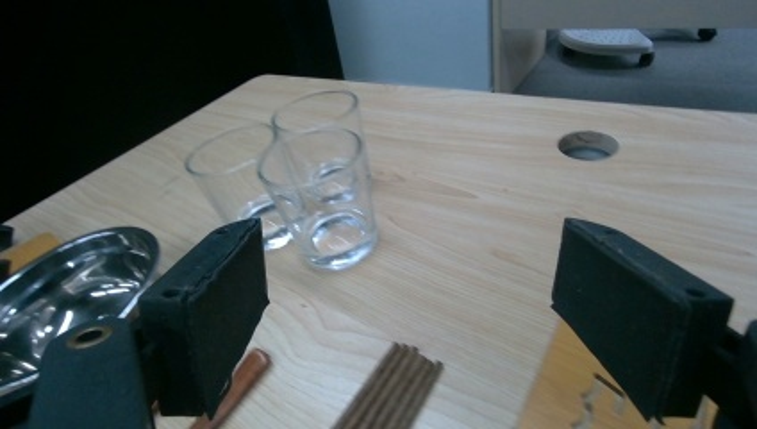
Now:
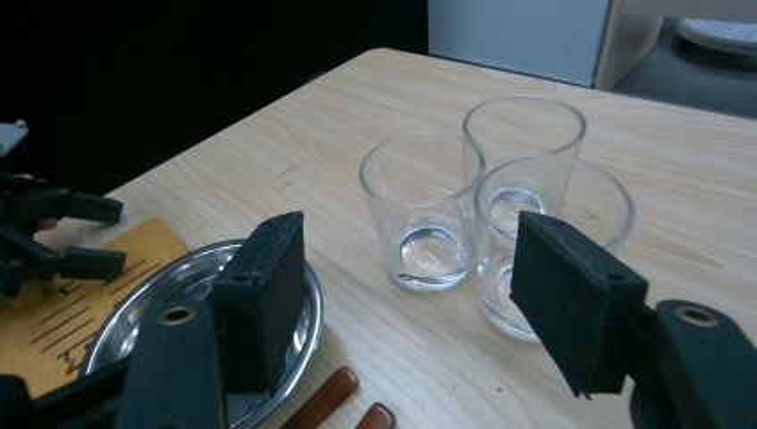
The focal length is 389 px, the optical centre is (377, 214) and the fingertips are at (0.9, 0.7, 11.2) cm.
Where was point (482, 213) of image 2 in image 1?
[268, 179]
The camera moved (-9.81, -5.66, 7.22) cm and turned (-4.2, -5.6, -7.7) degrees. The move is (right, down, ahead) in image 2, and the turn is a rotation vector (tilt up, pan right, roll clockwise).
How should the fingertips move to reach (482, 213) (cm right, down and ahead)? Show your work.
In image 1: (268, 179)
Lens distortion: small
Corrected for the turn = (268, 179) rotated by (4.2, 5.6, 7.7) degrees = (314, 139)
Shift in x = 314 - 482 = -168 px
Pixels from centre = 314 - 377 = -63 px
Depth = (focal length · move right - pixels from centre · move ahead) / shift = (389 · (-9.81) - (-63) · 7.22) / (-168) = (-3816.09 - (-454.86)) / (-168) = -3361.23 / (-168) = 20.0 cm
Right of the camera = (x - centre x) · depth / focal length = (482 - 377) · 20.0 / 389 = 5.4 cm
Down from the camera = (y - centre y) · depth / focal length = (213 - 214) · 20.0 / 389 = -0.1 cm
Offset = (right, down, depth) - fingertips = (5.4, -0.1, 20.0) - (0.9, 0.7, 11.2) = (4.5, -0.8, 8.8) cm
Between the fingers? no
